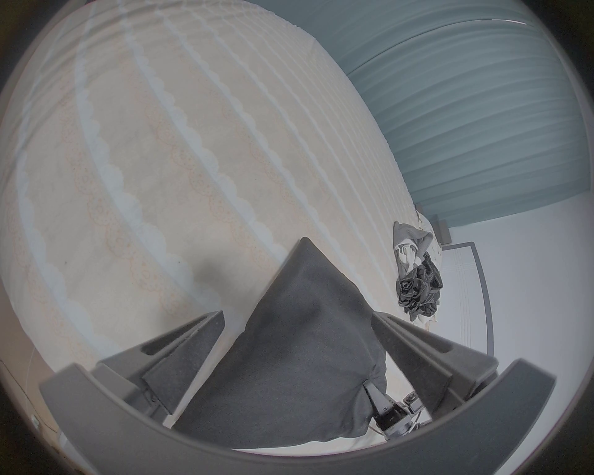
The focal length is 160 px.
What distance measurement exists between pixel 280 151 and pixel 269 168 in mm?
37

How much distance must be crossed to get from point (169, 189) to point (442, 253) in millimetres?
1689

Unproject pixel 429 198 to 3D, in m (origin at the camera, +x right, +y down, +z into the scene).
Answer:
(1.288, -0.378, 1.245)

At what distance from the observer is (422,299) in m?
0.36

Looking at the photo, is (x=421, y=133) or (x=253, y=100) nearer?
(x=253, y=100)

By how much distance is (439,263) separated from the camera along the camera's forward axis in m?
0.96

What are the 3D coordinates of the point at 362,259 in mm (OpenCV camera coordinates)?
(121, 41, 278)

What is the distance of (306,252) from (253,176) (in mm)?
98

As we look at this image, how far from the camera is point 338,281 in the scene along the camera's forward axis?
197mm

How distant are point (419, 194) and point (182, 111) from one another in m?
1.76

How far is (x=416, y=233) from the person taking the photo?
0.45 metres

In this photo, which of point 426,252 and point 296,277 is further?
point 426,252

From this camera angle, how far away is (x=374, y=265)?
0.31 m

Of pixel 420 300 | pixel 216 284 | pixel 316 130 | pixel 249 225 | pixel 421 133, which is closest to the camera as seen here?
pixel 216 284

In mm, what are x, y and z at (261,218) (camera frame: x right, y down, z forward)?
(-33, -18, 155)

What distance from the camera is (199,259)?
0.11 m

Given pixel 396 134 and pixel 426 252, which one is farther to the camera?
pixel 396 134

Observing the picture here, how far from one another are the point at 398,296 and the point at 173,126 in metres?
0.58

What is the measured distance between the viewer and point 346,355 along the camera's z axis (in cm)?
17.5

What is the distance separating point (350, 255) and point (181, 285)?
0.753ft

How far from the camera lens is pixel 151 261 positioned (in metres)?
0.09

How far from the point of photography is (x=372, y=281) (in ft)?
0.97

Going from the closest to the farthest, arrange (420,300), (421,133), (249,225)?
1. (249,225)
2. (420,300)
3. (421,133)
